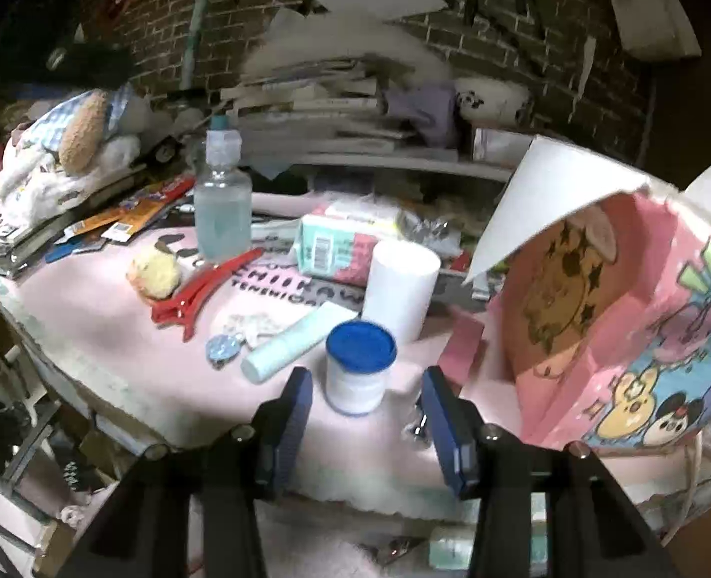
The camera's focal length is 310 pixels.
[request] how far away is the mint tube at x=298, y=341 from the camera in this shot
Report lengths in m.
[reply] about 0.162 m
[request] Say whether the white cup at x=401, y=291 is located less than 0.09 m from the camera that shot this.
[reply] no
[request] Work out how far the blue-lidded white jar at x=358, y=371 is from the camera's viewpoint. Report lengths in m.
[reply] about 0.119 m
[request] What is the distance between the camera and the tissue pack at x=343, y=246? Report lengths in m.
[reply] about 0.215 m
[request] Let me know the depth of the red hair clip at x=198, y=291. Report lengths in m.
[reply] about 0.176 m
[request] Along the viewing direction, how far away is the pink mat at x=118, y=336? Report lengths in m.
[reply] about 0.151 m
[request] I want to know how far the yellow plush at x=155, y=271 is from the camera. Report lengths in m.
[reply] about 0.172 m
